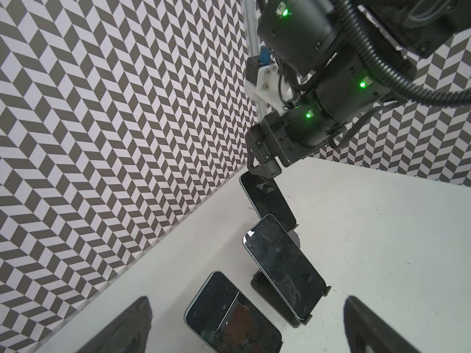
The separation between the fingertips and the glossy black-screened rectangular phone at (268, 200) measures 0.33 m.
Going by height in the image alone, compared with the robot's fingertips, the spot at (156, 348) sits lower.
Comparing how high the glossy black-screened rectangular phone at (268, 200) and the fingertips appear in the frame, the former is higher.
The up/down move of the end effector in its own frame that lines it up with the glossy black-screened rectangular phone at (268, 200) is 0.11 m down.
